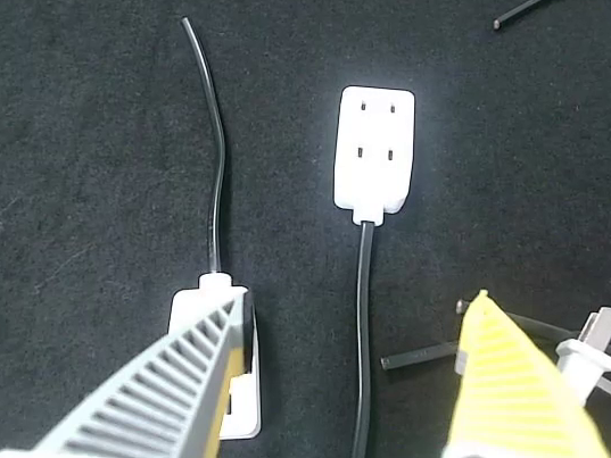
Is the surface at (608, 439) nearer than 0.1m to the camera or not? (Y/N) N.
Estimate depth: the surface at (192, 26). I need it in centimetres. It's about 24.1cm away.
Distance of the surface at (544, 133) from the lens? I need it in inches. The depth is 9.0in.
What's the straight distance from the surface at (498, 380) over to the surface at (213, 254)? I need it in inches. Estimated: 4.6in.
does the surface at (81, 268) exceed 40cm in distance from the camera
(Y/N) N.
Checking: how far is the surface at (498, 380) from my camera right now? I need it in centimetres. About 11.1cm.
